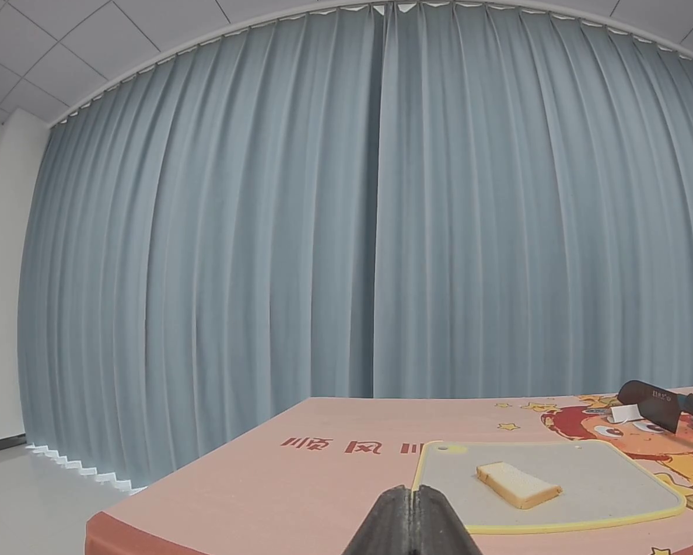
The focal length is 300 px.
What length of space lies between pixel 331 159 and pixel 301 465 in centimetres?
132.7

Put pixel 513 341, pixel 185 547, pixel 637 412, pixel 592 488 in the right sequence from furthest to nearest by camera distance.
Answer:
pixel 513 341 > pixel 637 412 > pixel 592 488 > pixel 185 547

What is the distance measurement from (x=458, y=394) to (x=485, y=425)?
750mm

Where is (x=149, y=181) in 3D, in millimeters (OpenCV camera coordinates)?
(-1154, -586, 1667)

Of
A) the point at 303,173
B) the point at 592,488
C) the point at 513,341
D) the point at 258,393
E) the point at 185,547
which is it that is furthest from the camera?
the point at 303,173

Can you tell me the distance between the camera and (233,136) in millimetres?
1575

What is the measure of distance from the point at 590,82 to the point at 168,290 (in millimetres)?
2468

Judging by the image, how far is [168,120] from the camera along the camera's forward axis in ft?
5.705

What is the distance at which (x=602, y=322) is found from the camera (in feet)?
3.231

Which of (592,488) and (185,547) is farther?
(592,488)

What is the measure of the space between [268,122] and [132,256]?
1029 millimetres

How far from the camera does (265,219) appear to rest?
4.640 feet

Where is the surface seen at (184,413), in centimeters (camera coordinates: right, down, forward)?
(-85.1, 64.6, 138.5)

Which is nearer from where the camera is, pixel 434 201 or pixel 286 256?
pixel 434 201

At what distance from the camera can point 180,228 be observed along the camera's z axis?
1.539 m

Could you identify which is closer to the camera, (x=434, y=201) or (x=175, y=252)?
(x=434, y=201)

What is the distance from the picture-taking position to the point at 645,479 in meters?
0.161

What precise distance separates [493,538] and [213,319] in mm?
1470

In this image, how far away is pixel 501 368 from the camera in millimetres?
1062

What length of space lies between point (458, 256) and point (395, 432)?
0.936 m

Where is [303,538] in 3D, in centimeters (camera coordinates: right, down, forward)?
(-4.1, 18.8, 17.5)

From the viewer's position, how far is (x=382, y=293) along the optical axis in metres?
1.198

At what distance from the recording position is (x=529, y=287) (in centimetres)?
108.9
